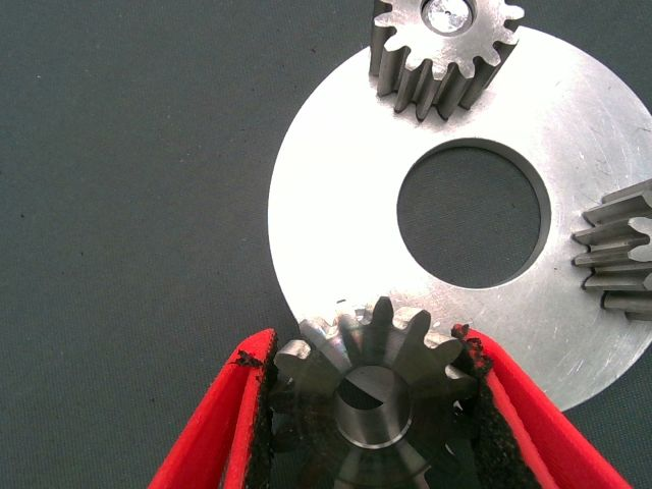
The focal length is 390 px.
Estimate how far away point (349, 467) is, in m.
0.077
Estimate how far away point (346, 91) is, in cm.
13.9
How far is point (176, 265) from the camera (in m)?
0.134
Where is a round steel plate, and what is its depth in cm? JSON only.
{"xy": [336, 184], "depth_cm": 13.5}
